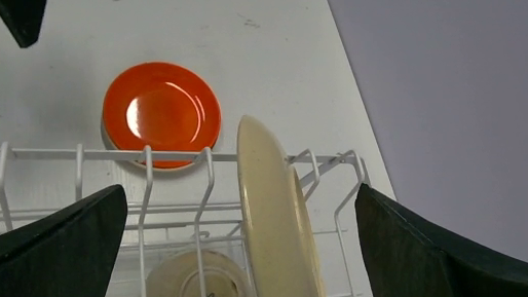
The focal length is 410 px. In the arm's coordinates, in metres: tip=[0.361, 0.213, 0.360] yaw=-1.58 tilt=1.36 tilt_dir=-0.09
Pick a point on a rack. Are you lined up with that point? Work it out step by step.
Rack: at (34, 183)
Going straight down, the gripper lands at: (233, 201)
Error right in the picture ≈ -0.133 m
Error up in the picture ≈ 0.118 m
Picture right, in the arm's axes = (cos(yaw), sin(yaw)) = (cos(-1.58), sin(-1.58)) = (-0.009, -1.000)
Picture up, in the arm's axes = (-sin(yaw), cos(yaw)) = (1.000, -0.009)
Move = error right · picture right + error up · picture up = -0.133 · (-0.009, -1.000) + 0.118 · (1.000, -0.009) = (0.119, 0.132) m
Goal = tip + move = (0.361, 0.213) + (0.119, 0.132) = (0.480, 0.345) m
Distance to move = √(0.119² + 0.132²) = 0.178 m
Lined up (within 0.02 m)? 0.178 ≥ 0.02, so no
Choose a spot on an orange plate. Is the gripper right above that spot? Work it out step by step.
Orange plate: at (159, 106)
Going straight down, the gripper lands at: (233, 201)
Error right in the picture ≈ -0.006 m
Error up in the picture ≈ 0.242 m
Picture right, in the arm's axes = (cos(yaw), sin(yaw)) = (cos(-1.58), sin(-1.58)) = (-0.009, -1.000)
Picture up, in the arm's axes = (-sin(yaw), cos(yaw)) = (1.000, -0.009)
Move = error right · picture right + error up · picture up = -0.006 · (-0.009, -1.000) + 0.242 · (1.000, -0.009) = (0.242, 0.004) m
Goal = tip + move = (0.361, 0.213) + (0.242, 0.004) = (0.603, 0.217) m
Distance to move = √(0.242² + 0.004²) = 0.242 m
Lined up (within 0.02 m)? 0.242 ≥ 0.02, so no
